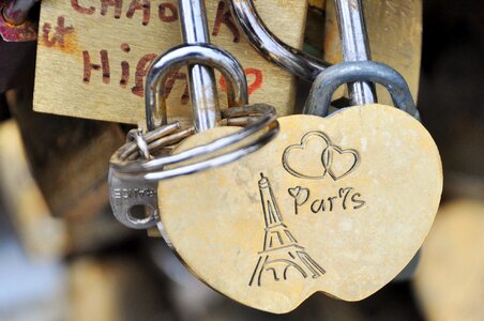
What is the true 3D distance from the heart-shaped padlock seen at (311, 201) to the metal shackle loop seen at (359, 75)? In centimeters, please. distance from the heart-shaped padlock seen at (311, 201) to the metal shackle loop seen at (359, 75) is roughly 2.5 cm
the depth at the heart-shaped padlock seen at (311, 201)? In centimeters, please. Seen from the camera, the heart-shaped padlock seen at (311, 201) lies at a depth of 21.7 cm.
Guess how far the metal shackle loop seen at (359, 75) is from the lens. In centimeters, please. Measured from the camera, the metal shackle loop seen at (359, 75) is 22.3 cm away.
